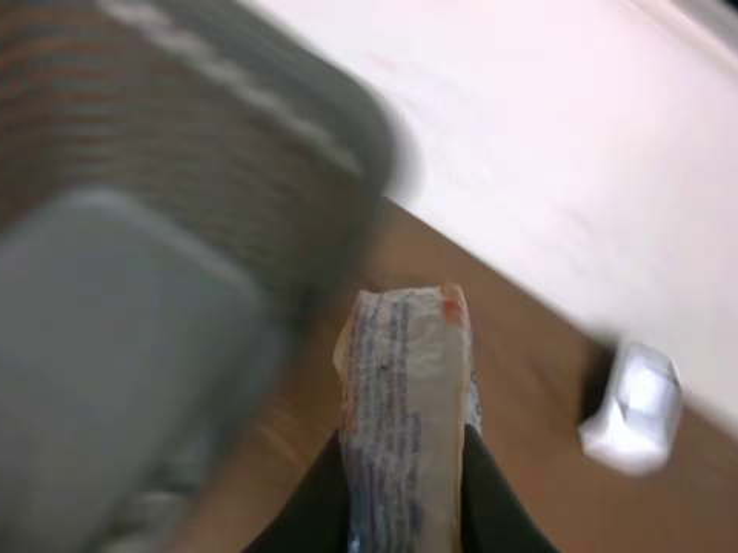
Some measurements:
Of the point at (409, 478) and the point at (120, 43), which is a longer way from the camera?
The more distant is the point at (120, 43).

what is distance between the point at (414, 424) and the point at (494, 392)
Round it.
Estimated: 54 cm.

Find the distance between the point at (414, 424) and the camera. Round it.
8 cm.

